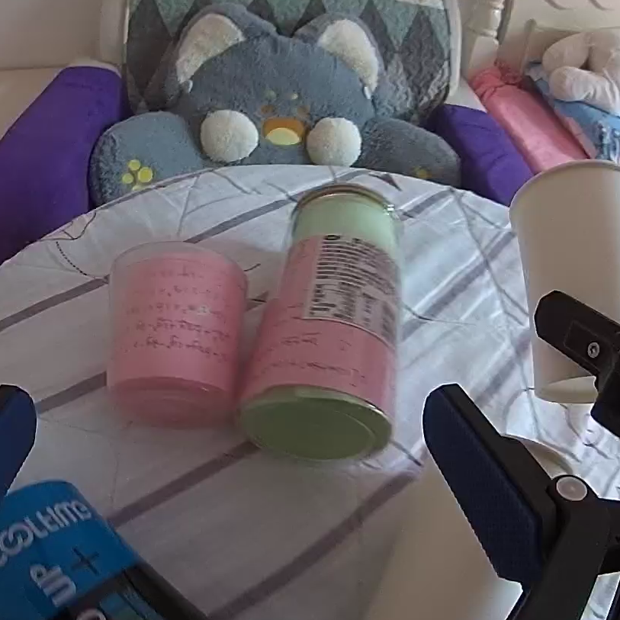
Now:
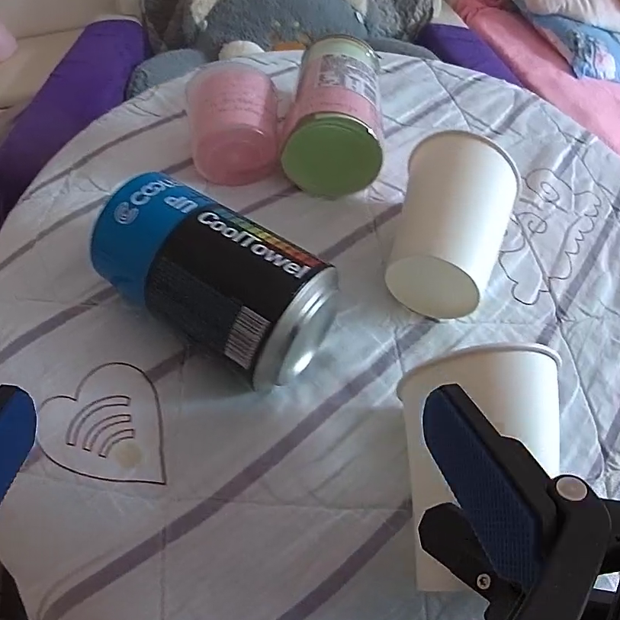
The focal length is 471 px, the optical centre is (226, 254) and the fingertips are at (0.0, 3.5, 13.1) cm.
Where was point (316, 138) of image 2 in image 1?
[295, 409]
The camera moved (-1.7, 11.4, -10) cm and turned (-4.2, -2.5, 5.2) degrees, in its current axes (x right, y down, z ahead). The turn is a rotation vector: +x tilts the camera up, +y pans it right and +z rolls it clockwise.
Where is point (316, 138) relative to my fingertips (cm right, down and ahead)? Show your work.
In image 1: (295, 409)
Lens distortion: small
Corrected for the turn = (295, 409) rotated by (4.2, 2.5, -5.2) degrees = (327, 365)
Disparity in y = 365 - 138 = 227 px
Pixels from centre = 365 - 254 = 111 px
Depth = (focal length × move down - pixels from centre × move ahead) / disparity = (471 × 11.4 - 111 × (-10)) / 227 = (5369.4 - (-1110)) / 227 = 6479.4 / 227 = 28.5 cm
Right of the camera ≈ 5.7 cm
Down from the camera ≈ -7.3 cm
Offset = (right, down, depth) - fingertips = (5.7, -7.3, 28.5) - (0.0, 3.5, 13.1) = (5.7, -10.8, 15.4) cm
Would the fingertips close on that exact spot? no
